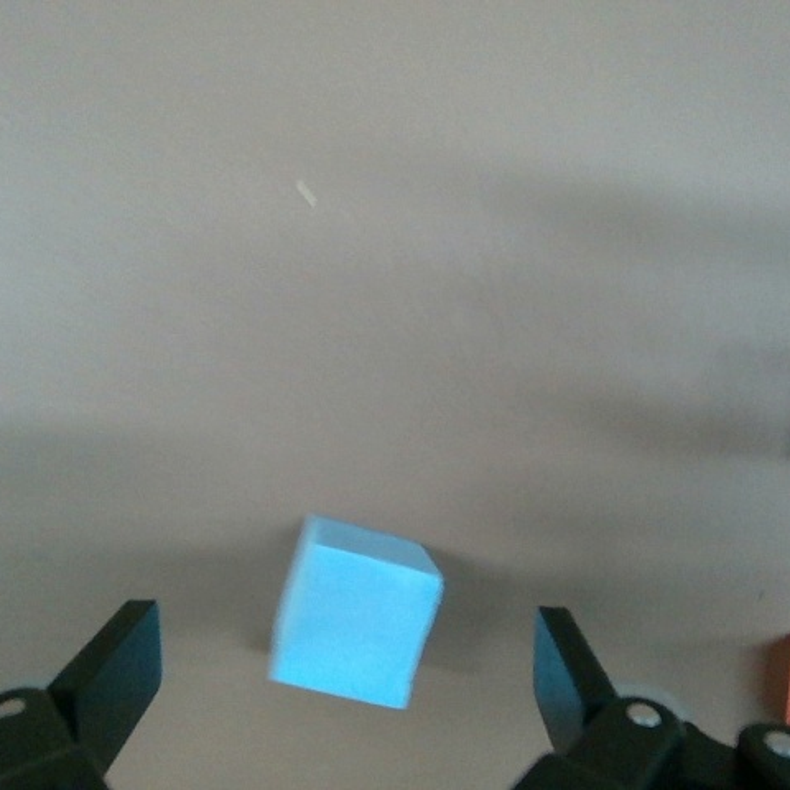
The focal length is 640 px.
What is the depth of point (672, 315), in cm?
33.2
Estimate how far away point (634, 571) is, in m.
0.33
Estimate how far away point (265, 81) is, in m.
0.30
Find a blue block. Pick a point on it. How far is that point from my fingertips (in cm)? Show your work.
Where the fingertips would meet: at (348, 643), depth ≈ 16.4 cm
Blue block: at (362, 591), depth ≈ 26.0 cm
Ahead = object depth − fingertip depth = 26.0 − 16.4 = 9.6 cm
Right of the fingertips ≈ 0.0 cm
Down from the fingertips ≈ 1.5 cm
Total distance = √(ahead² + right² + down²) = √(9.6² + 0.0² + 1.5²) = 9.7 cm
